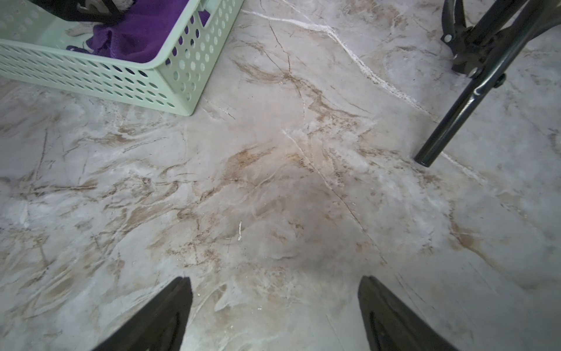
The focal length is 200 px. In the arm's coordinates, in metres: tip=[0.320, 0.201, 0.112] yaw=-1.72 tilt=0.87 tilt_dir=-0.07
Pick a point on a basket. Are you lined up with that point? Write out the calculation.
Basket: at (91, 76)
Where the gripper would land, going straight down: (286, 275)
Gap right in the picture ≈ -0.211 m
Gap up in the picture ≈ 0.185 m
Picture right, in the arm's axes = (cos(yaw), sin(yaw)) = (cos(-1.72), sin(-1.72)) = (-0.149, -0.989)
Picture up, in the arm's axes = (-sin(yaw), cos(yaw)) = (0.989, -0.149)
Move = gap right · picture right + gap up · picture up = -0.211 · (-0.149, -0.989) + 0.185 · (0.989, -0.149) = (0.214, 0.181) m
Goal = tip + move = (0.320, 0.201) + (0.214, 0.181) = (0.534, 0.382) m
Distance to move = √(0.214² + 0.181²) = 0.280 m
Lined up (within 0.02 m)? 0.280 ≥ 0.02, so no
